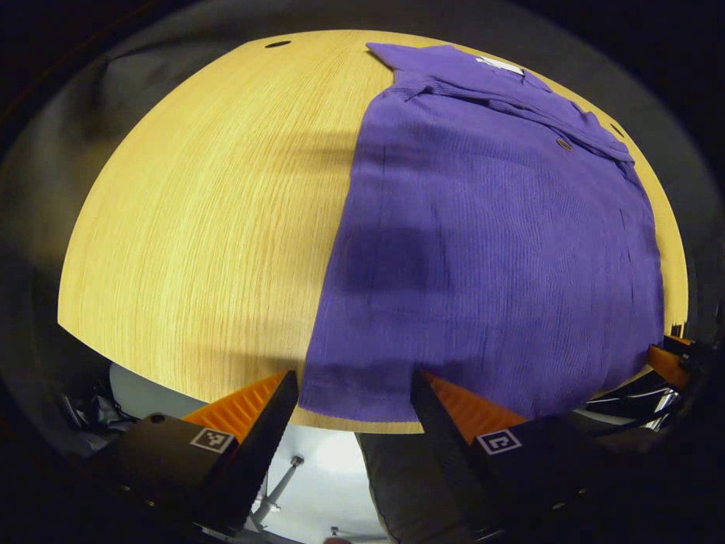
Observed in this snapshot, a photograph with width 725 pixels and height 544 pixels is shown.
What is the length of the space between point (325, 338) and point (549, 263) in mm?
190

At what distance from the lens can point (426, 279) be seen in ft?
0.546

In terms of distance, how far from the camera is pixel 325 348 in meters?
0.160

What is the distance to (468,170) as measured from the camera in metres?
0.187

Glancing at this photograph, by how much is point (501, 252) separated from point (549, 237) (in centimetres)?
6.2

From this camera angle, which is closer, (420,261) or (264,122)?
(420,261)

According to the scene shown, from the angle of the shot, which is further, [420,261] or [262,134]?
[262,134]

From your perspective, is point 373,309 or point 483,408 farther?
point 373,309

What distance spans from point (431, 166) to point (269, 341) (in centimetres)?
20.4

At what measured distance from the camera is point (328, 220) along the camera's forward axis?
18.7cm

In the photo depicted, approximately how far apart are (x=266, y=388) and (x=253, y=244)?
12.5 cm

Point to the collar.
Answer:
(480, 78)

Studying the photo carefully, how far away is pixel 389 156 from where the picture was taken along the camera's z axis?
190mm

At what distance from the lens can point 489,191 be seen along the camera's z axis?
0.596ft

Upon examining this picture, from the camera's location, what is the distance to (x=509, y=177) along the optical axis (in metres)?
0.187

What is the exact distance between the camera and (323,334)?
16.2 cm

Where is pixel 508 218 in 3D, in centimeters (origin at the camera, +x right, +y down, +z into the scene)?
(11.9, -5.0, 17.4)

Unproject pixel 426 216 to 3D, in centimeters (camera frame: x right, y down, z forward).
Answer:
(4.7, -4.6, 17.5)

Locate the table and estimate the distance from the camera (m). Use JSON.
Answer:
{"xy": [198, 227], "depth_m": 0.190}
